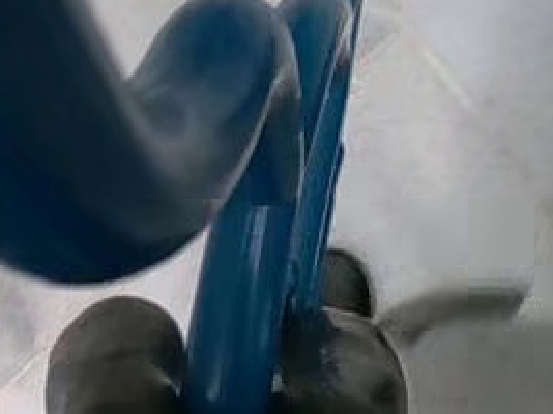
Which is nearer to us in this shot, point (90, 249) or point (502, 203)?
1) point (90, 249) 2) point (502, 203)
1

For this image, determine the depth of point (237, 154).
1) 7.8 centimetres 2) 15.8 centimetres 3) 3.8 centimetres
1

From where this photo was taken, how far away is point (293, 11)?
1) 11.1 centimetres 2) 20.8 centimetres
1

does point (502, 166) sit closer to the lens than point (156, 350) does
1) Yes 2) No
2

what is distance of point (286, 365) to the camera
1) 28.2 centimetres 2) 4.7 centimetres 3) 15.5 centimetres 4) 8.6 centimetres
4

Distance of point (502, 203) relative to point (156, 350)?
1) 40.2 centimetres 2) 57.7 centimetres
2

